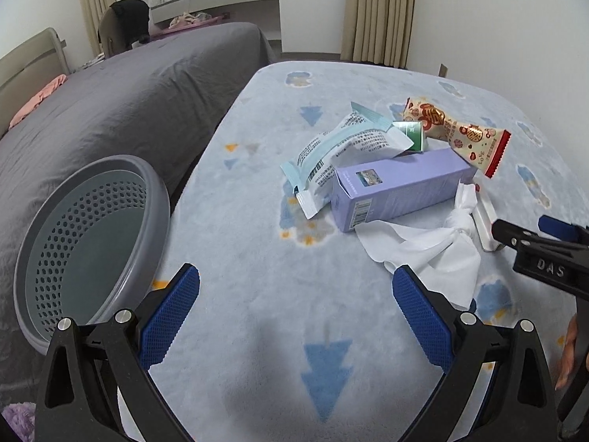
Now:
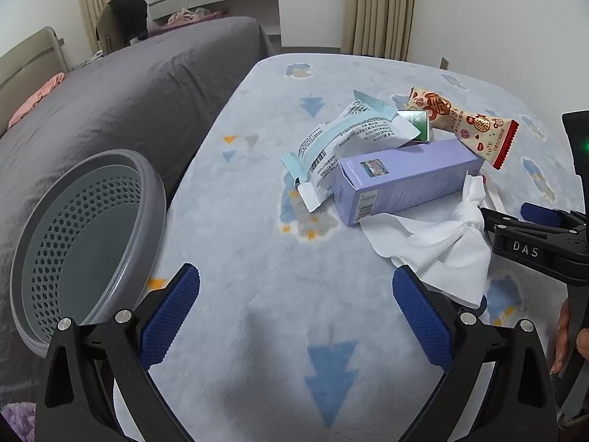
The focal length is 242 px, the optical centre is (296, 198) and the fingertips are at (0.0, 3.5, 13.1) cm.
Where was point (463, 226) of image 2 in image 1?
[454, 232]
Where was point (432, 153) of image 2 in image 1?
[426, 163]
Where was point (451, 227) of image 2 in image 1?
[442, 234]
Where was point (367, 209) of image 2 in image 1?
[362, 216]
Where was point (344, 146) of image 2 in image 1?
[341, 157]
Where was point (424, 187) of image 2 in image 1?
[417, 196]
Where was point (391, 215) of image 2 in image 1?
[385, 222]
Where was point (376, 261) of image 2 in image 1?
[370, 265]
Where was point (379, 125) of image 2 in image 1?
[374, 136]
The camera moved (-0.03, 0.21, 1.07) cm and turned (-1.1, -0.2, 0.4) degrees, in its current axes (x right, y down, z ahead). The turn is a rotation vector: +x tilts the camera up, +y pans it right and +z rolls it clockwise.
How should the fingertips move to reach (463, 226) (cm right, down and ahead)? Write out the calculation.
Same point in image 1: (454, 232)
Lens distortion: too large to triangulate
Depth ≈ 14.9 cm
Right of the camera ≈ 12.4 cm
Down from the camera ≈ 2.1 cm
Offset = (right, down, depth) − fingertips = (12.4, 2.1, 14.9) − (0.0, 3.5, 13.1) = (12.4, -1.4, 1.8) cm
Between the fingers? no
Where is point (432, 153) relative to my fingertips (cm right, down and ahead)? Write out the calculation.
Same point in image 1: (426, 163)
Lens distortion: too large to triangulate
Depth ≈ 17.6 cm
Right of the camera ≈ 11.2 cm
Down from the camera ≈ -3.7 cm
Offset = (right, down, depth) − fingertips = (11.2, -3.7, 17.6) − (0.0, 3.5, 13.1) = (11.2, -7.2, 4.5) cm
Between the fingers? no
